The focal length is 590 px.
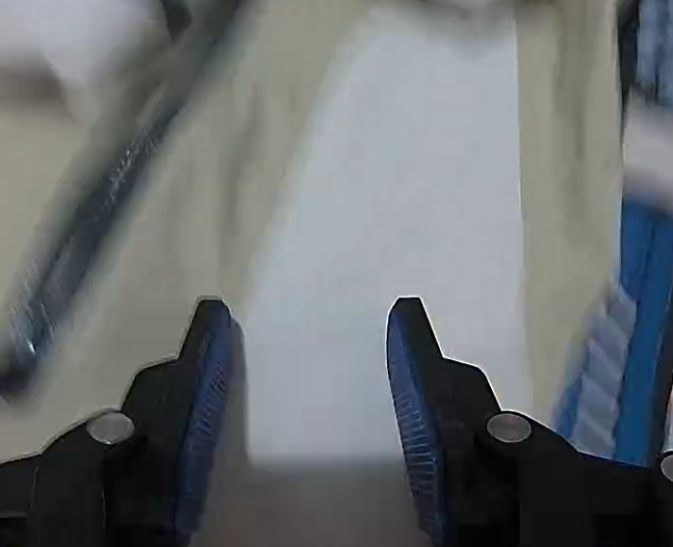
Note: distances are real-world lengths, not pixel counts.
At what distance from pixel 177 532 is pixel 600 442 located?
0.374ft

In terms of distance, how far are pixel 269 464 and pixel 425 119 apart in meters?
0.10

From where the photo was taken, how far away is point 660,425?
0.479ft

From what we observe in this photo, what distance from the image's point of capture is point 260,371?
5.38 inches

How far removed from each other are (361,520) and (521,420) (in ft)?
0.19

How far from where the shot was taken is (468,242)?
0.506 feet

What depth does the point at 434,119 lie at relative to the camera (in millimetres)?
165

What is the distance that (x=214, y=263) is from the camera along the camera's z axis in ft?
0.47

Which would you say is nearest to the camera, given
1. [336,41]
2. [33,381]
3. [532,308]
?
[33,381]

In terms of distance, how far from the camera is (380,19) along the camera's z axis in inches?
7.08

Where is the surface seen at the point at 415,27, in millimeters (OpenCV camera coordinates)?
(26, -79, 178)

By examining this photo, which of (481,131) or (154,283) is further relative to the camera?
(481,131)

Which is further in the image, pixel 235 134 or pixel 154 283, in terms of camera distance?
pixel 235 134

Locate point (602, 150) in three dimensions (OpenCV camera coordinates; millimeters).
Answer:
(82, -34, 165)

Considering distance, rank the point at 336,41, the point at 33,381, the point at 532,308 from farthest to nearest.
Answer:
the point at 336,41, the point at 532,308, the point at 33,381

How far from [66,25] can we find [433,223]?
0.387 feet

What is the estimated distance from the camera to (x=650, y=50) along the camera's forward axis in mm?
181

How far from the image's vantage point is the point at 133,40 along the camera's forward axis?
155 millimetres

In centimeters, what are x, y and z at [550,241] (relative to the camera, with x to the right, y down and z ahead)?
(5.9, -0.7, 15.7)

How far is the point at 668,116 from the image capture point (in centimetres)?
17.6

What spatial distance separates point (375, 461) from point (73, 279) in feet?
0.27

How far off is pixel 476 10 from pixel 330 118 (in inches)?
2.51

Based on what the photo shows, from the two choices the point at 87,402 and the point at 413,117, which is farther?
the point at 413,117
